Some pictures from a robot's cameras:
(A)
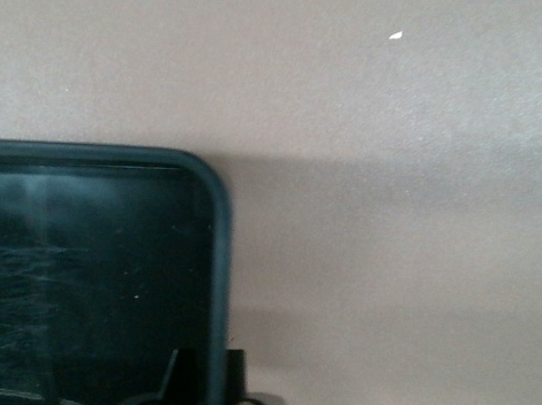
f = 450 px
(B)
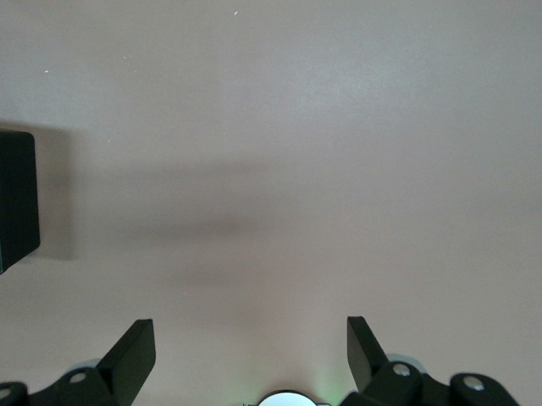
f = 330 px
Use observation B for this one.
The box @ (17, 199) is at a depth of 544 mm.
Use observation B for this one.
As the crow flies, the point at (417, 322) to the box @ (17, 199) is 767 mm.
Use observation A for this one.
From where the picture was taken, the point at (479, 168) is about 196 mm away.
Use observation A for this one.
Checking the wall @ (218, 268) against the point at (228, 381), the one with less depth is the point at (228, 381).
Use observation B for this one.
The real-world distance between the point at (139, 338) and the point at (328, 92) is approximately 503 mm.
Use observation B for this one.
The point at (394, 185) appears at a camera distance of 584 mm.
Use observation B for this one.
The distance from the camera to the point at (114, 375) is 114 mm.
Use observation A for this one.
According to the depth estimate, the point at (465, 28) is 189 mm from the camera.
